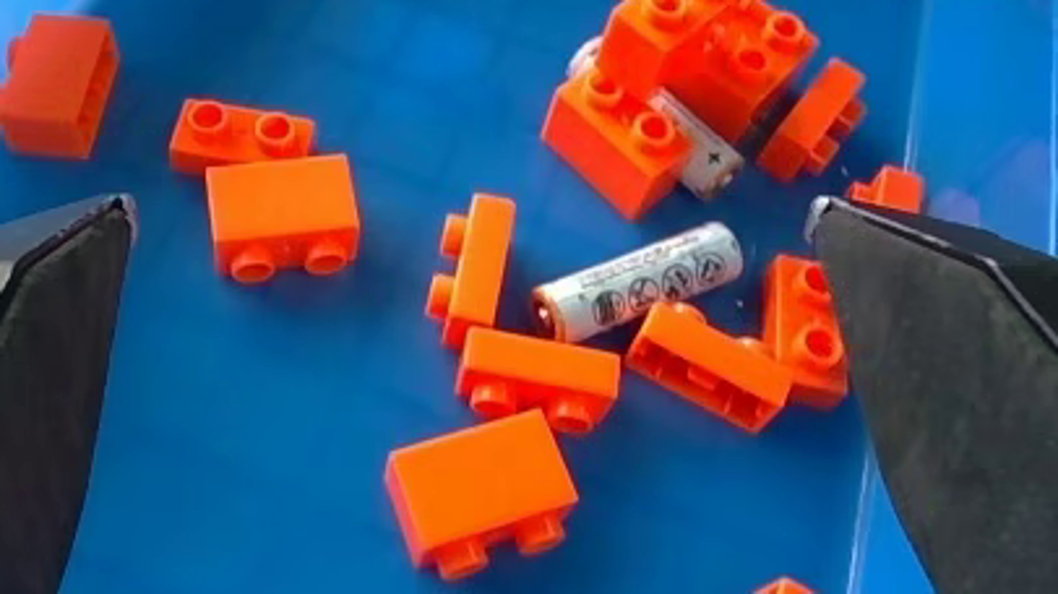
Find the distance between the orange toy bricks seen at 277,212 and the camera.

About 209 millimeters

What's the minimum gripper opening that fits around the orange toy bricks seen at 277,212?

About 29 millimeters

